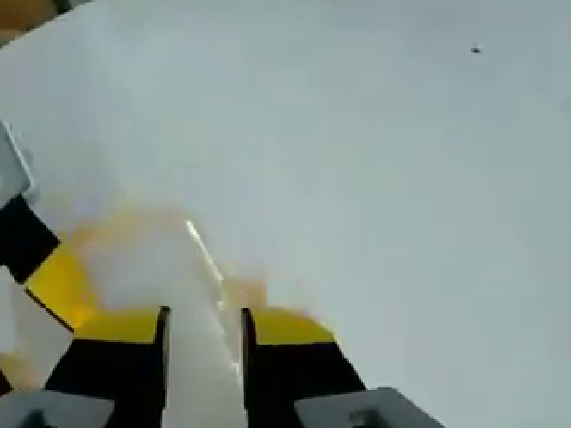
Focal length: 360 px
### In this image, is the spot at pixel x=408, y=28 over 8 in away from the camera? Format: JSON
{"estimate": true}

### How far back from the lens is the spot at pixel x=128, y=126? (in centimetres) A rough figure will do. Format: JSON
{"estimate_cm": 31}

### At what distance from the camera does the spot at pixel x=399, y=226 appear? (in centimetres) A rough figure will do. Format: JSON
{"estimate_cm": 24}

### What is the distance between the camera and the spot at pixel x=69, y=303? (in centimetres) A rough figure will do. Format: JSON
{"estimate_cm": 11}

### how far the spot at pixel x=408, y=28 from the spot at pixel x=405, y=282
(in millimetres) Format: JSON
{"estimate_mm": 299}

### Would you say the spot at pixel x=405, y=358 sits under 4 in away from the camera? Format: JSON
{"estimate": false}

